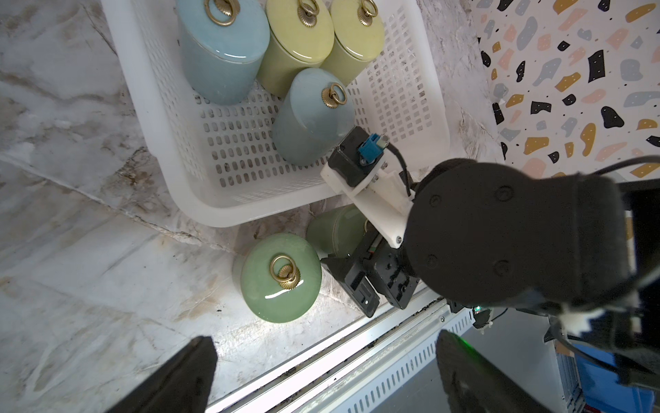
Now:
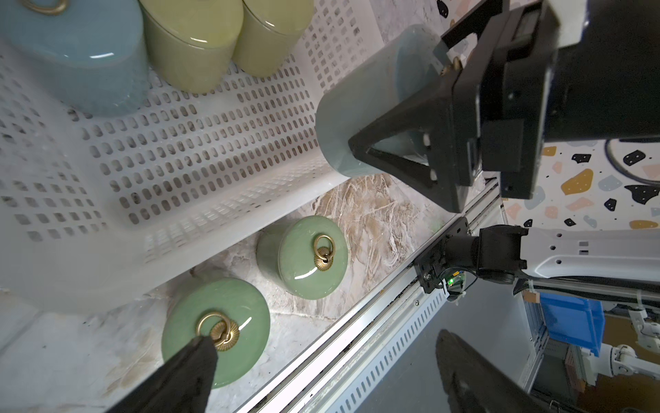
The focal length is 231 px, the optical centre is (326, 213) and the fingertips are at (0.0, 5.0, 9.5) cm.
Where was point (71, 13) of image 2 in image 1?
[232, 27]
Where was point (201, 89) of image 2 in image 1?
[285, 94]
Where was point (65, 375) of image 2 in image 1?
[153, 294]
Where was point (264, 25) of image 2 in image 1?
[346, 51]
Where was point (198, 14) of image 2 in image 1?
[303, 38]
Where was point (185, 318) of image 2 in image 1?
[262, 256]
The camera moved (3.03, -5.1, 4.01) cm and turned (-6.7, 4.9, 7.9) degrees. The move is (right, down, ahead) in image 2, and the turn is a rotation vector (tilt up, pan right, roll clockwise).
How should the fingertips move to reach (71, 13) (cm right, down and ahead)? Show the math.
In image 1: (232, 27)
Lens distortion: small
Without the rotation = (232, 27) rotated by (6.7, -4.9, -7.9) degrees = (165, -14)
Shift in x = 165 - 71 = 94 px
Pixels from centre = 165 - 326 = -161 px
Depth = (focal length · move right - pixels from centre · move ahead) / shift = (231 · 3.03 - (-161) · 4.01) / 94 = (699.93 - (-645.61)) / 94 = 1345.54 / 94 = 14.3 cm
Right of the camera ≈ -15.8 cm
Down from the camera ≈ -11.6 cm
Offset = (right, down, depth) - fingertips = (-15.8, -11.6, 14.3) - (0.0, 5.0, 9.5) = (-15.8, -16.6, 4.8) cm
If I closed now, would that point be between the fingertips? no
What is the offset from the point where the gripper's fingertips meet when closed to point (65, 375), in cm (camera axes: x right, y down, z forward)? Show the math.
In image 1: (153, 294)
Lens distortion: small
Without the rotation = (153, 294) rotated by (6.7, -4.9, -7.9) degrees = (140, 294)
Shift in y = 294 - 375 = -81 px
Pixels from centre = 294 - 213 = 81 px
Depth = (focal length · move down - pixels from centre · move ahead) / shift = (231 · (-5.1) - 81 · 4.01) / (-81) = (-1178.1 - 324.81) / (-81) = -1502.91 / (-81) = 18.6 cm
Right of the camera ≈ -21.1 cm
Down from the camera ≈ 12.2 cm
Offset = (right, down, depth) - fingertips = (-21.1, 12.2, 18.6) - (0.0, 5.0, 9.5) = (-21.1, 7.2, 9.1) cm
If I closed now, would that point be between the fingertips? no
